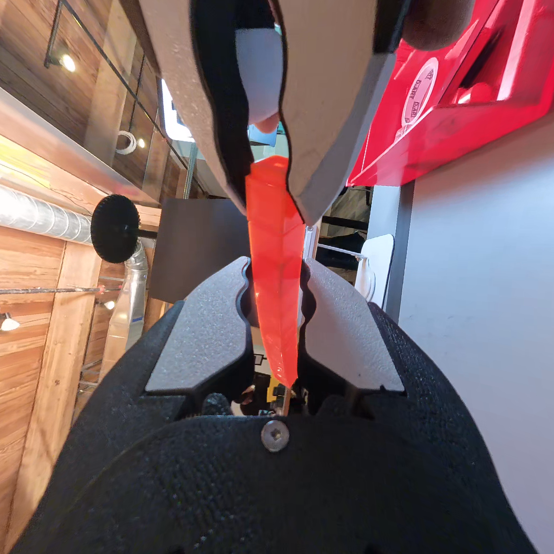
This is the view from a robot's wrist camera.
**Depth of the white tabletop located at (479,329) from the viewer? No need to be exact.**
The depth is 0.24 m.

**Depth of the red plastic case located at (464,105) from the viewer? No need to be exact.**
The depth is 0.20 m.

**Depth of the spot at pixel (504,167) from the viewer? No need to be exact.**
The depth is 0.24 m.

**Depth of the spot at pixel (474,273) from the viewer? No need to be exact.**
The depth is 0.26 m.

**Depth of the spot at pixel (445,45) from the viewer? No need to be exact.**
The depth is 0.07 m.

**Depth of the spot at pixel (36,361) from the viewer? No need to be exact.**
The depth is 2.67 m.

